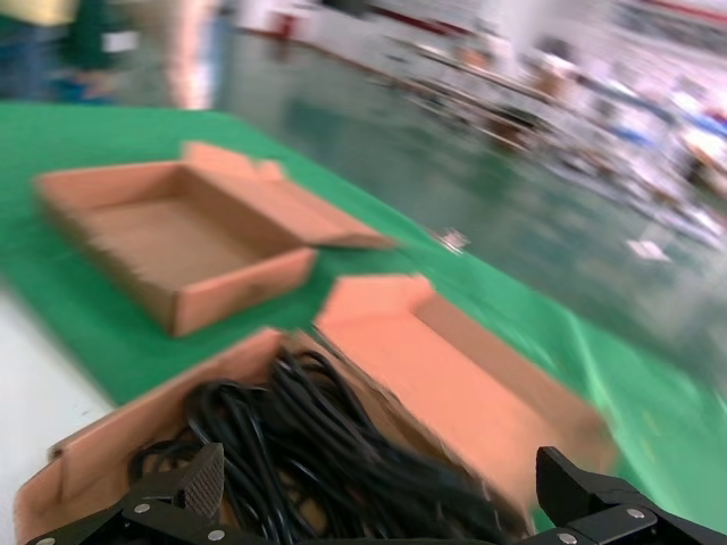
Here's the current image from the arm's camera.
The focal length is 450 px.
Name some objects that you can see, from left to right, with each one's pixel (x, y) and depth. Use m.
1. brown cardboard box: [205, 237], 0.540 m
2. black cable: [304, 459], 0.303 m
3. brown cardboard box: [436, 383], 0.417 m
4. brown cardboard box: [554, 85], 3.896 m

